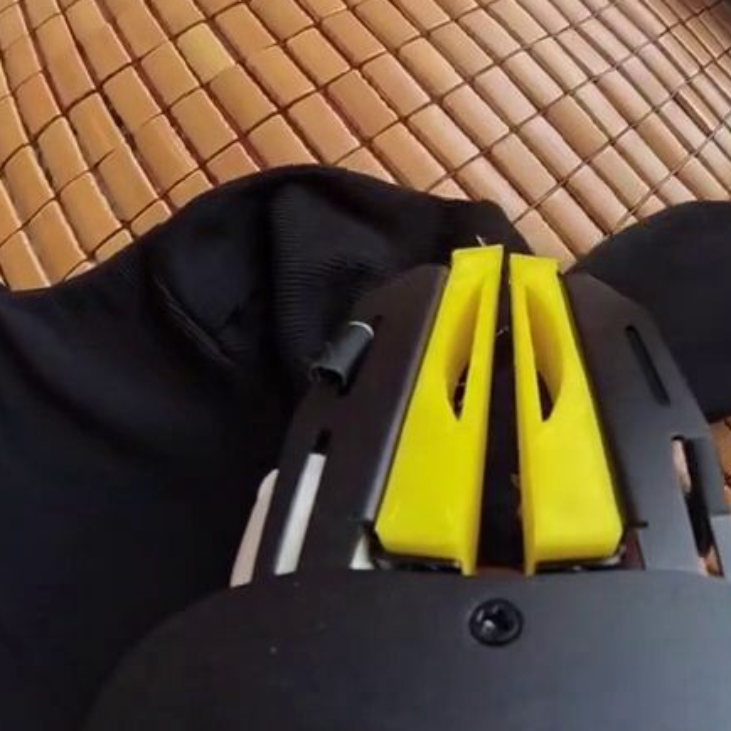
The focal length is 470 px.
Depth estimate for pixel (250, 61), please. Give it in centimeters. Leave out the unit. 25.4
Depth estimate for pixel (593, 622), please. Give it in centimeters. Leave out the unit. 5.0
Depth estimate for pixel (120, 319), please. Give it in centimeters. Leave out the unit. 23.1
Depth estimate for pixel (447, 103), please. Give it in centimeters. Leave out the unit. 25.6
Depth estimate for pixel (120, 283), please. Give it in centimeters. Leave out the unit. 23.1
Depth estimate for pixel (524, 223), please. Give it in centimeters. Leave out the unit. 25.5
